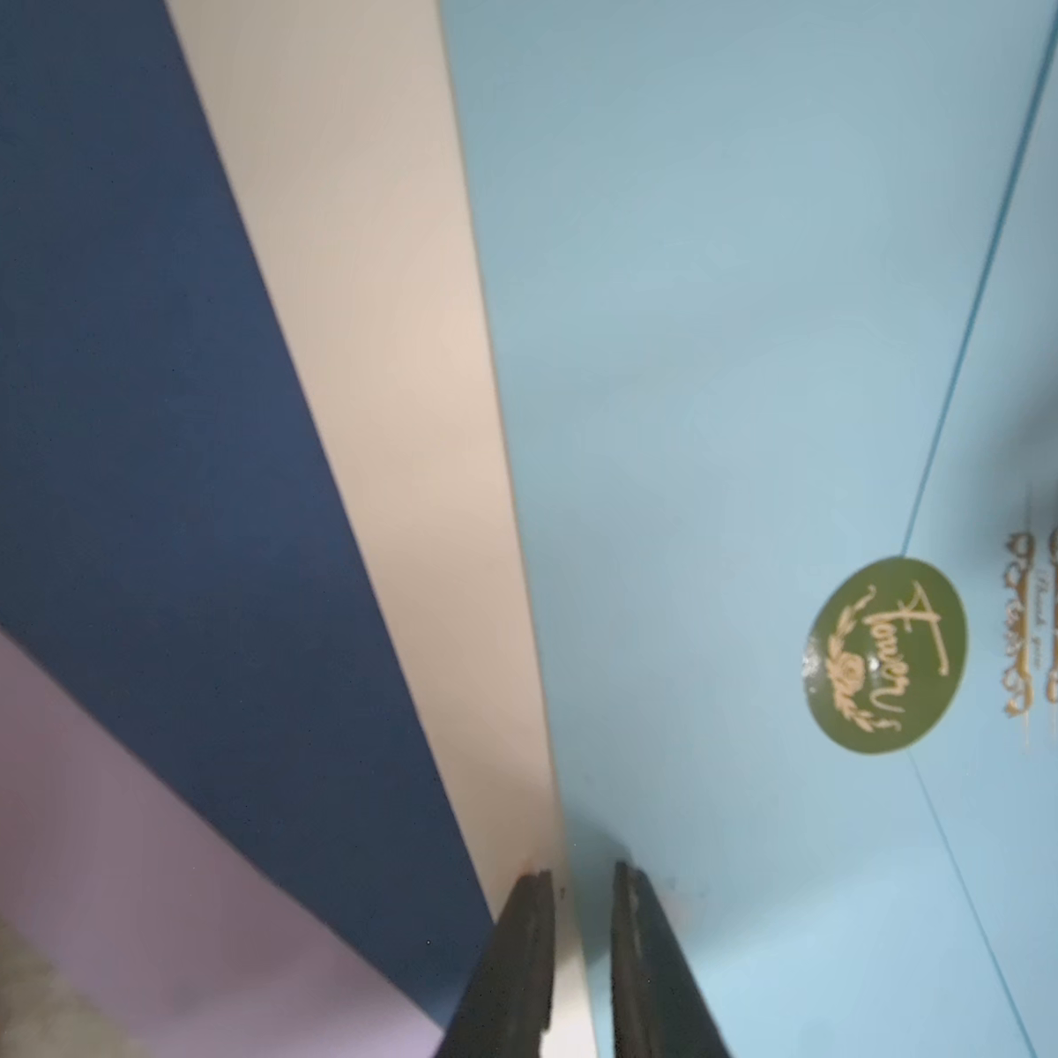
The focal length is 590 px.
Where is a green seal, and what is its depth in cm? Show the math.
Location: (888, 637)
Endpoints: (851, 750), (919, 561)
Apparent size = sqrt((919 - 851)^2 + (750 - 561)^2) = 201 px
Actual size ≈ 3.3 cm
Distance from the camera = focal length * actual size / apparent size = 590 * 3.3 / 201 = 9.7 cm
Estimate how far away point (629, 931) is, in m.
0.078
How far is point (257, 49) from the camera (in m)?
0.069
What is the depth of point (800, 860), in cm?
10.7
